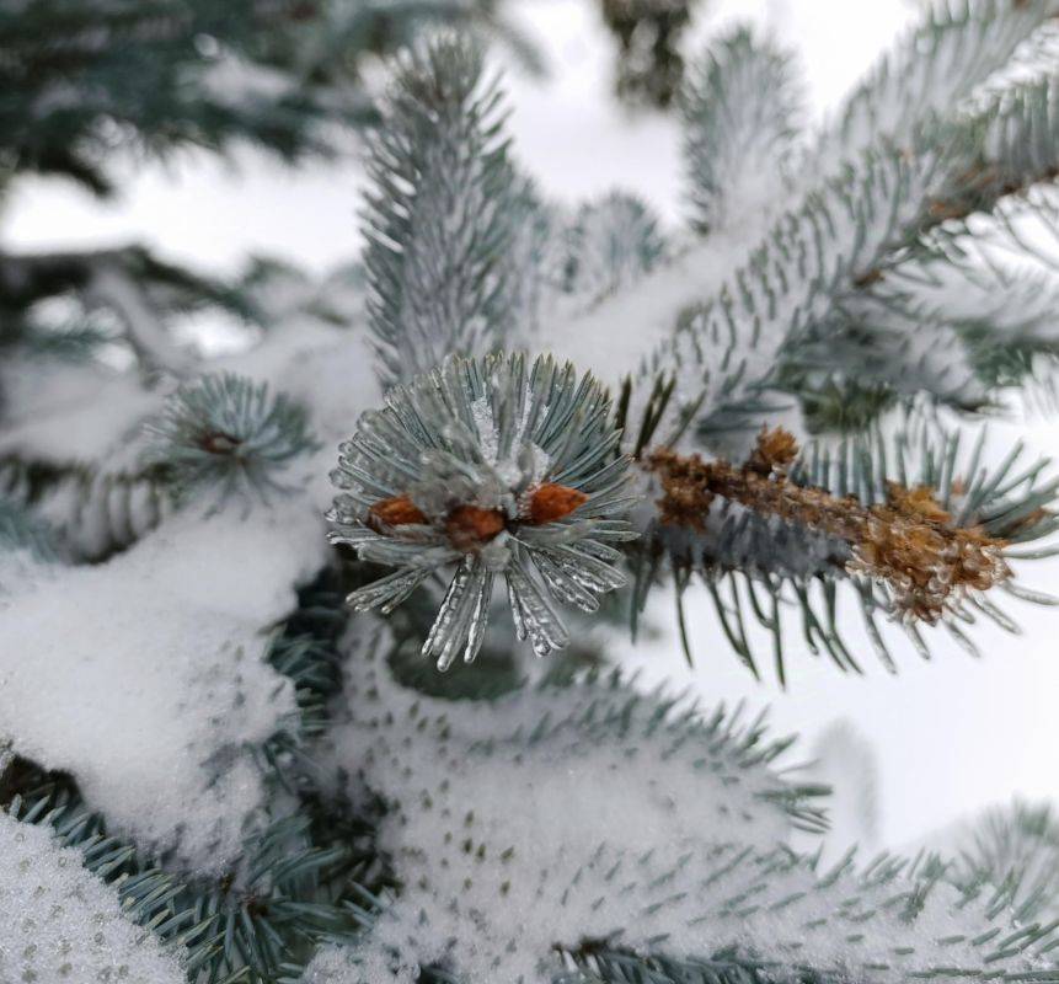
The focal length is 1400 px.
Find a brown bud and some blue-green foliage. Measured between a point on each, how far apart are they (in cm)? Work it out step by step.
Brown bud: pixel (552, 503), depth ~ 19.8 cm
Blue-green foliage: pixel (438, 214), depth ~ 27.0 cm
Gap in the image plane ~ 5.9 cm
Depth gap = 27.0 - 19.8 = 7.2 cm
Total distance = sqrt(gap in the image plane**2 + depth gap**2) = sqrt(5.9**2 + 7.2**2) = 9.3 cm
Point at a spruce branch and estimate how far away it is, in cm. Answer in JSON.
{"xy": [868, 531], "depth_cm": 23.0}
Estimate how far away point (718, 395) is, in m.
0.27
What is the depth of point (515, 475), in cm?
19.4
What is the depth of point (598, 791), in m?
0.27
